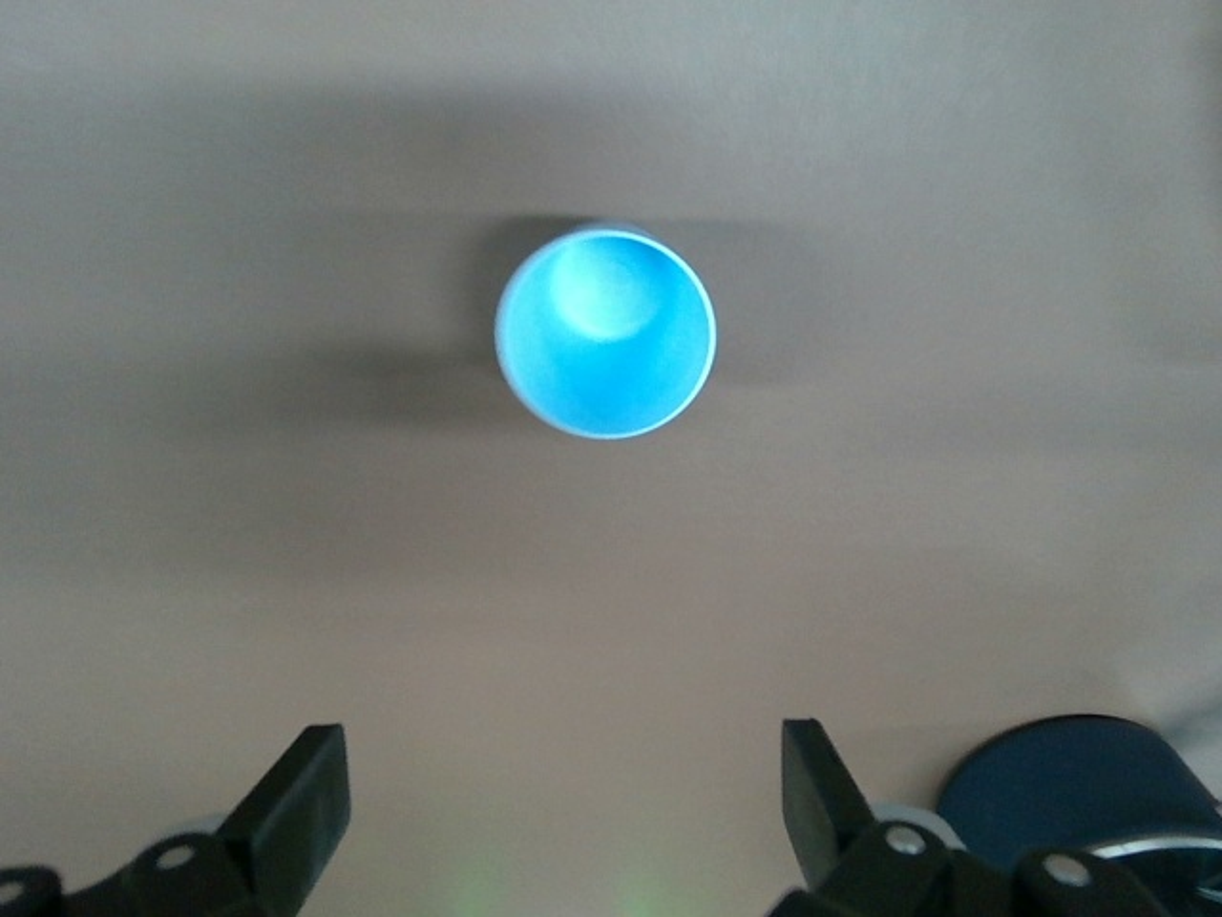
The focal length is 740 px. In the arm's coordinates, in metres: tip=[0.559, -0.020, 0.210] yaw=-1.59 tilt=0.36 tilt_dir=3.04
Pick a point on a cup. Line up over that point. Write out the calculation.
Cup: pixel (604, 316)
Where the gripper would land: (601, 382)
Error right in the picture ≈ 0.001 m
Error up in the picture ≈ 0.032 m
Picture right, in the arm's axes = (cos(yaw), sin(yaw)) = (cos(-1.59), sin(-1.59)) = (-0.019, -1.000)
Picture up, in the arm's axes = (-sin(yaw), cos(yaw)) = (1.000, -0.019)
Move = error right × picture right + error up × picture up = 0.001 × (-0.019, -1.000) + 0.032 × (1.000, -0.019) = (0.032, -0.002) m
Goal = tip + move = (0.559, -0.020) + (0.032, -0.002) = (0.591, -0.022) m
Distance to move = √(0.032² + (-0.002)²) = 0.032 m
Lined up before moving (within 0.02 m)? 0.032 ≥ 0.02, so no
